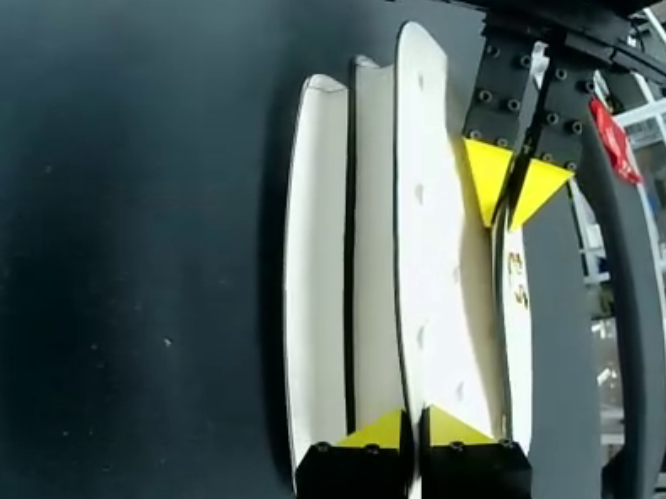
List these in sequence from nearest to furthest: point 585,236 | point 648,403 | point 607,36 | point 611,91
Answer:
point 607,36 < point 648,403 < point 585,236 < point 611,91

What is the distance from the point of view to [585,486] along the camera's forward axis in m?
0.296

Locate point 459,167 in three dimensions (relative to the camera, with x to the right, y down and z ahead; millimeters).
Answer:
(51, -35, 139)

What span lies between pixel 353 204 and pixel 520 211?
0.242ft

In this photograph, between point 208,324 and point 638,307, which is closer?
point 208,324

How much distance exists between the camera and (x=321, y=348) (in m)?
0.133

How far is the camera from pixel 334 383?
12.5 centimetres

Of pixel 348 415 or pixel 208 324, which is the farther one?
pixel 208 324

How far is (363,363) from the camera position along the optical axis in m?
0.115

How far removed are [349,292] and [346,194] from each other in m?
0.036

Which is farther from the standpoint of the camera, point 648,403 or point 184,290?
point 648,403

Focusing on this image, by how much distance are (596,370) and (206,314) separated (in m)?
0.491

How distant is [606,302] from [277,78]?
8.393 ft

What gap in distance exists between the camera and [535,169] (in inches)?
5.11

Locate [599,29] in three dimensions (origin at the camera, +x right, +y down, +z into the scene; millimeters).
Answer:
(101, -96, 95)

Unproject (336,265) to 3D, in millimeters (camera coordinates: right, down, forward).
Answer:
(1, 6, 133)

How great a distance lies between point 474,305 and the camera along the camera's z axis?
5.26 inches

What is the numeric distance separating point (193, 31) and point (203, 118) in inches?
2.48

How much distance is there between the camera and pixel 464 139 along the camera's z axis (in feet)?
0.447

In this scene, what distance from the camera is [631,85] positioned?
2525mm

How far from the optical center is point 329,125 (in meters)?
0.151

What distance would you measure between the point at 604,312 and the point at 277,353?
101.13 inches

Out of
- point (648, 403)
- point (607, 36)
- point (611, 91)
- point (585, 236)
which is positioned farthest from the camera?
point (611, 91)
